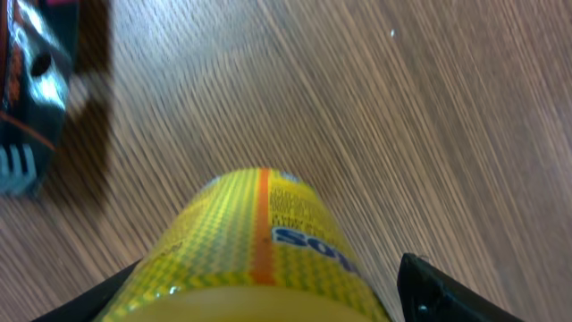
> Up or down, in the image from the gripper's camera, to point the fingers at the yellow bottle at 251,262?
Up
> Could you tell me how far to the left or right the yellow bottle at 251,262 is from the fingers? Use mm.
Left by 6 mm
